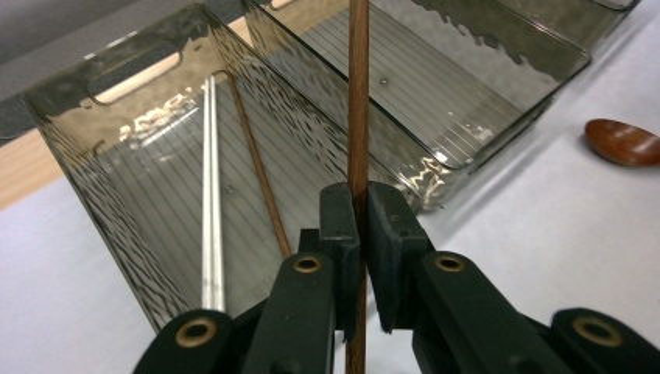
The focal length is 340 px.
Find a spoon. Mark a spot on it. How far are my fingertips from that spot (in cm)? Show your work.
Where the fingertips would meet: pixel (358, 209), depth ≈ 11.4 cm
Spoon: pixel (621, 142), depth ≈ 27.8 cm
Ahead = object depth - fingertip depth = 27.8 - 11.4 = 16.4 cm
Right of the fingertips ≈ 23.3 cm
Down from the fingertips ≈ -4.5 cm
Distance = √(ahead² + right² + down²) = √(16.4² + 23.3² + (-4.5)²) = 28.8 cm
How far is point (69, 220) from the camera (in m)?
0.282
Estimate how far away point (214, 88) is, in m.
0.336
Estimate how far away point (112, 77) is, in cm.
28.6
